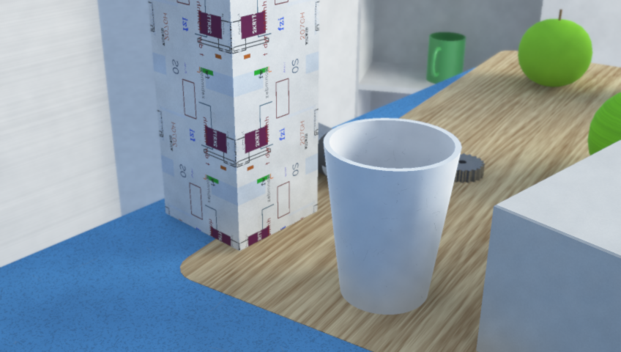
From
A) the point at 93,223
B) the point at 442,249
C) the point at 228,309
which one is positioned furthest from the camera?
the point at 93,223

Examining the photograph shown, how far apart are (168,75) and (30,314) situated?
154 mm

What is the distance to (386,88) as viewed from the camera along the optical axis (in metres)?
1.921

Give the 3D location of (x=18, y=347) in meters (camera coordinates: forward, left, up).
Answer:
(0.374, 0.143, -0.084)

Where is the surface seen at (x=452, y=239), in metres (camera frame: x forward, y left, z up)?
(0.472, -0.088, -0.039)

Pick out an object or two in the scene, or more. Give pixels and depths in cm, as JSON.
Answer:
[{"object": "cup", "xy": [388, 208], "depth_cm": 36.5}]

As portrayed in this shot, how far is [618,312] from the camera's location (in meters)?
0.307

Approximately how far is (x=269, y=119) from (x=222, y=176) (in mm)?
43

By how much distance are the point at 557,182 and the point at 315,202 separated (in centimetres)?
18.0

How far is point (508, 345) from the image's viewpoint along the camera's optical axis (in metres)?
0.356

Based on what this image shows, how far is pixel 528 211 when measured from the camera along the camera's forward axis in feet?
1.092

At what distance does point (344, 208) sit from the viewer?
0.378 metres

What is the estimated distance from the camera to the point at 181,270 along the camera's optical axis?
0.437 meters

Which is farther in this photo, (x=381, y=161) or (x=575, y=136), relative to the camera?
(x=575, y=136)

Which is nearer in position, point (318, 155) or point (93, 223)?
point (318, 155)

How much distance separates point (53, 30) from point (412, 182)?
1373 mm

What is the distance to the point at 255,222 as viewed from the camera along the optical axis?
0.459 metres

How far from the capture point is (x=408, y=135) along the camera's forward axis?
0.414m
